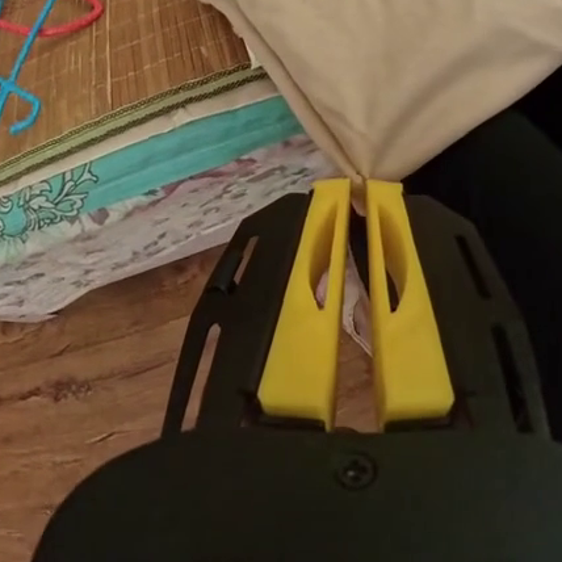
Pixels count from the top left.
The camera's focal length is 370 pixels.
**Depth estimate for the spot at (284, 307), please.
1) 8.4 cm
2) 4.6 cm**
1

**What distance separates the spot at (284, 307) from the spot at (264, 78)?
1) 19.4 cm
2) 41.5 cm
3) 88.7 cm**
1

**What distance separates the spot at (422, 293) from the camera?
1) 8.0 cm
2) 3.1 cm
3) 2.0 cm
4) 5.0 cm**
1

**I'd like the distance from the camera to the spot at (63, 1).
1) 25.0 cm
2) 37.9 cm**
1

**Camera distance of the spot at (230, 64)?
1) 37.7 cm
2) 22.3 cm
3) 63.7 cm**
2

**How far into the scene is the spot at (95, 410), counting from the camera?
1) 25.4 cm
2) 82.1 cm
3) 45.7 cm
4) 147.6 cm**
2

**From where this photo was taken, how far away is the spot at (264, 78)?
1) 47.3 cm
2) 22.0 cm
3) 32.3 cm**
2

